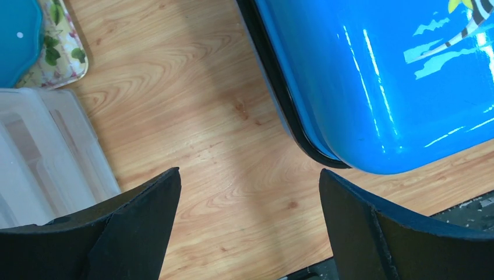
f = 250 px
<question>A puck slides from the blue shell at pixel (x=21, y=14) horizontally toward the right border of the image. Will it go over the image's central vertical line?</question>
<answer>yes</answer>
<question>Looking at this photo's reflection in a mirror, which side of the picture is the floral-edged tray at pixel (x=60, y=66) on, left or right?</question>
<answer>right</answer>
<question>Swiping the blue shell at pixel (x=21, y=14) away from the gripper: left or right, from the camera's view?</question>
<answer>left</answer>
